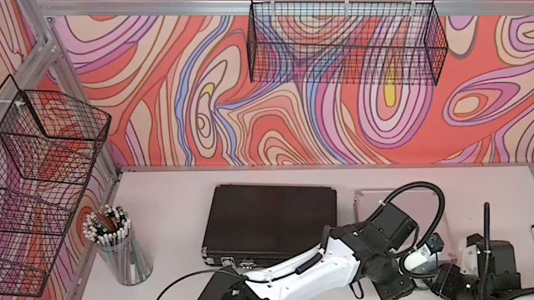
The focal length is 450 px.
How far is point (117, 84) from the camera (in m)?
1.06
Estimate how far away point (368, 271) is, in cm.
68.5
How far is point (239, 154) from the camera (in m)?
1.23
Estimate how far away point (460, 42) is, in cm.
99.4
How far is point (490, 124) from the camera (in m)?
1.16
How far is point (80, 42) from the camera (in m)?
0.98
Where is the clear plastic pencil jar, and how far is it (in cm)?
(107, 225), 91.1 cm
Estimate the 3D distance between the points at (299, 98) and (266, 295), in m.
0.68
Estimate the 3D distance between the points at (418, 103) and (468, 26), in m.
0.21
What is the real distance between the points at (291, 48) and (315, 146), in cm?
28.5
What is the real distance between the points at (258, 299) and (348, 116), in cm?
71.5
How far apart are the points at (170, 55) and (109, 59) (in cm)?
13.4
